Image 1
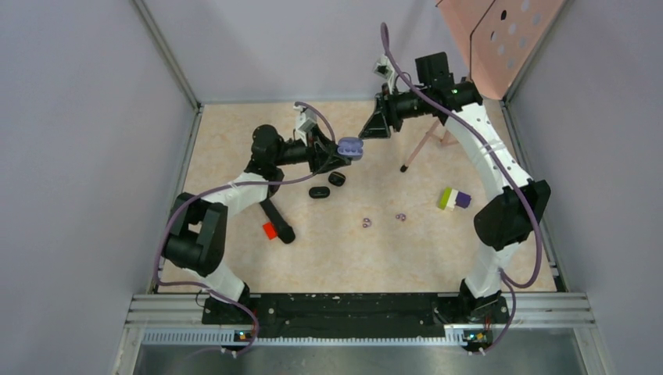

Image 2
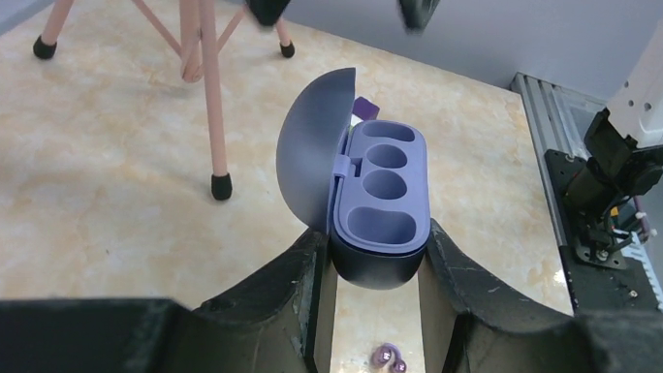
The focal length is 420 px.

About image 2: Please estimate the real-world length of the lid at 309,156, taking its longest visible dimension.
Around 4.7 centimetres, longest side.

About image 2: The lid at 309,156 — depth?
I'd say 11.7 centimetres.

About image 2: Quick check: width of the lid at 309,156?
Something like 1.7 centimetres.

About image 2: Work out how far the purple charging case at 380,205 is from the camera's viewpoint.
That's 11.6 centimetres.

